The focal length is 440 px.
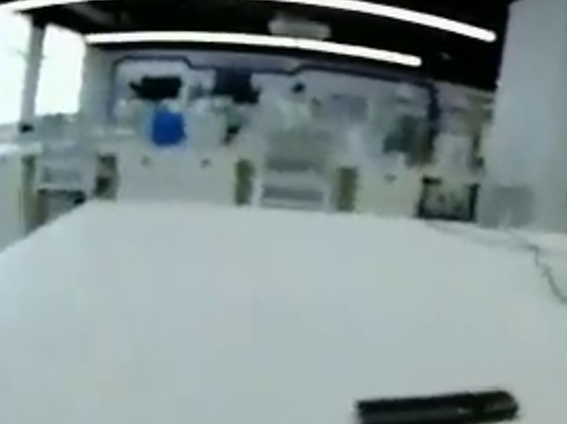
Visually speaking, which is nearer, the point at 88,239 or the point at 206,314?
the point at 206,314

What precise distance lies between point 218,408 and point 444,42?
4.304 meters

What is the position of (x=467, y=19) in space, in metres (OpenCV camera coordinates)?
(1.554, -1.806, 3.540)

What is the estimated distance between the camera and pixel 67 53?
12.969 feet

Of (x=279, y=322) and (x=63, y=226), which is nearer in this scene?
(x=279, y=322)

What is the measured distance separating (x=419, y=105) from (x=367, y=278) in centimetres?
317.7

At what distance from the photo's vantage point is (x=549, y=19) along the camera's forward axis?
80.34 inches

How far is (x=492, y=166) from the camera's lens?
93.86 inches

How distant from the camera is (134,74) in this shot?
404.0 centimetres

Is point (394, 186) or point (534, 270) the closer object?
point (534, 270)

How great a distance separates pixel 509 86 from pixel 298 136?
1.420 meters

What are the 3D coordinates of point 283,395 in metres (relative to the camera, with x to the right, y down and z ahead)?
(-0.006, 0.158, 0.365)

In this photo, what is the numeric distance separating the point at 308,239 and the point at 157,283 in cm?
33.6

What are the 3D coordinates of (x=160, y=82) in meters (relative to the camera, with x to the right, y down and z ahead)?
(-1.215, -1.207, 3.980)

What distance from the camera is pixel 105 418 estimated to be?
317 mm

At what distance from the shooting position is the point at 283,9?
13.451ft

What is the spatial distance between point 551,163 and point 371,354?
1983 millimetres

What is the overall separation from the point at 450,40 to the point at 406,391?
420.8cm

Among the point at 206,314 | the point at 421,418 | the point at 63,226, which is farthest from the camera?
the point at 63,226

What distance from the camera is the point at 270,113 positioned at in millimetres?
3203

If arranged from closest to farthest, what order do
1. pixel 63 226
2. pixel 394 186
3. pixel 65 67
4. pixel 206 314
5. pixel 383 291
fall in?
pixel 206 314
pixel 383 291
pixel 63 226
pixel 394 186
pixel 65 67

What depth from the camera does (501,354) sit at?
17.19 inches

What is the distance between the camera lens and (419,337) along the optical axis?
48.1 cm
